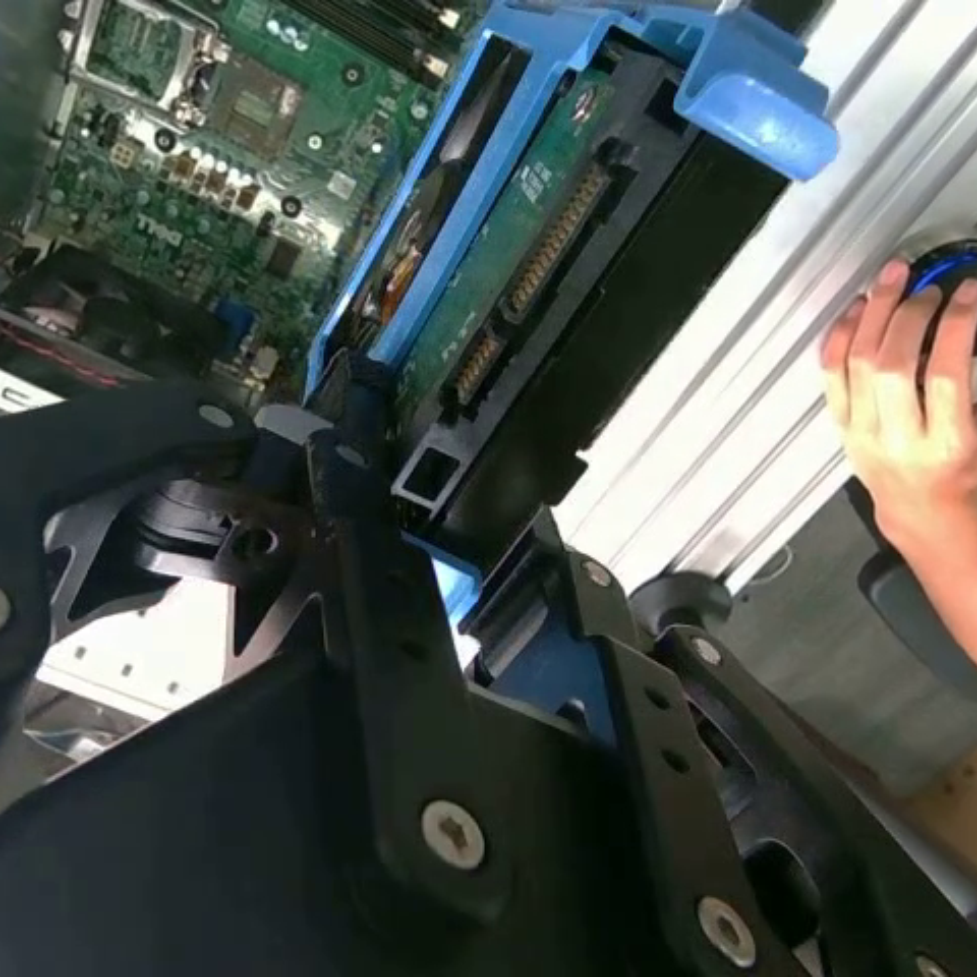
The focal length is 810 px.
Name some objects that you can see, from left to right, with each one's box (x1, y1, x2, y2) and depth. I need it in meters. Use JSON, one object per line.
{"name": "green motherboard", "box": [37, 0, 442, 387], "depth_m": 0.430}
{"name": "green motherboard", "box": [397, 69, 615, 423], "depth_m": 0.116}

